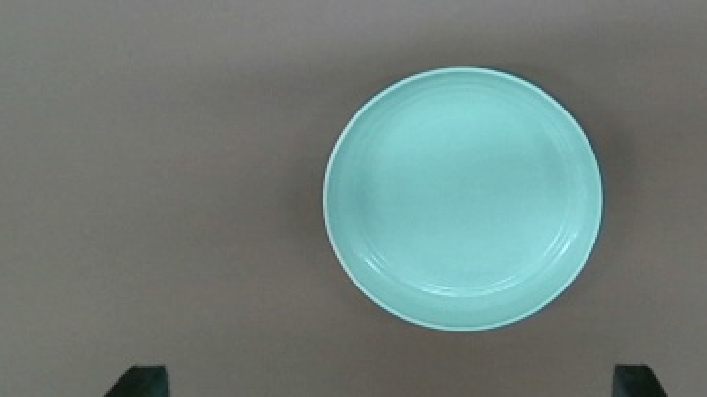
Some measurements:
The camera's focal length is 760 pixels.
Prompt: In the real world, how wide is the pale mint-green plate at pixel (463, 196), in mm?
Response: Best guess: 196 mm.

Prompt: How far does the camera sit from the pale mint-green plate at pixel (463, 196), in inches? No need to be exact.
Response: Its depth is about 22 in.

